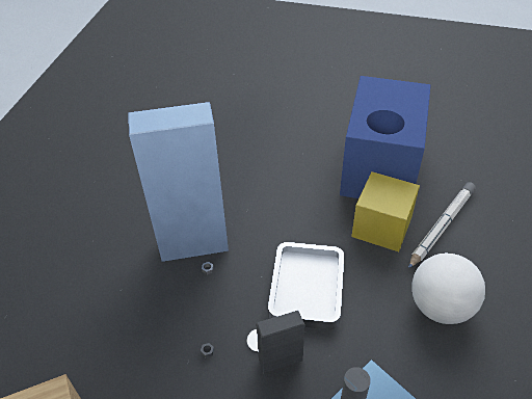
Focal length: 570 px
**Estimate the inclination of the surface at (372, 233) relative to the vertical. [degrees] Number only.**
0

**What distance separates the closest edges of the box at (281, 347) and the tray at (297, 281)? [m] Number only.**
0.019

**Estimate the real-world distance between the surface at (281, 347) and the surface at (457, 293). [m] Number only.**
0.140

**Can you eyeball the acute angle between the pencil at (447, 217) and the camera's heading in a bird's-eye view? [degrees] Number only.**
40

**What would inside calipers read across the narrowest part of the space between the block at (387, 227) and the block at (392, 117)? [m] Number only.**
0.006

